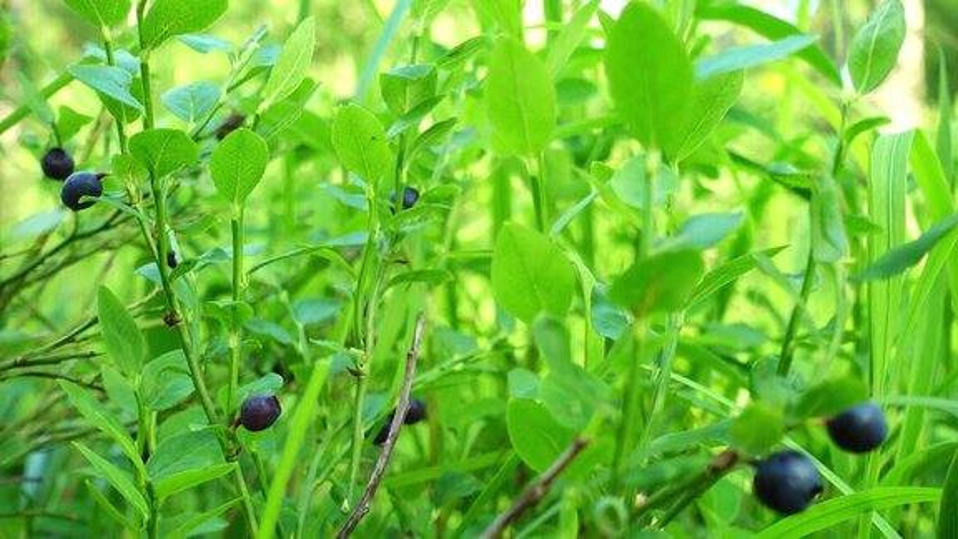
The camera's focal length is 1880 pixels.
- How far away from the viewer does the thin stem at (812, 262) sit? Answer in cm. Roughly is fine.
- 32 cm
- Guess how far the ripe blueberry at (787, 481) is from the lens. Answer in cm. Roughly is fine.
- 24 cm
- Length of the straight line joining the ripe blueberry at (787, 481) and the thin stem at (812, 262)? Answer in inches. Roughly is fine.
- 3 in
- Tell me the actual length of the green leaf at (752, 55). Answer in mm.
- 18 mm
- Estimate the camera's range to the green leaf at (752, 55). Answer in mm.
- 272 mm
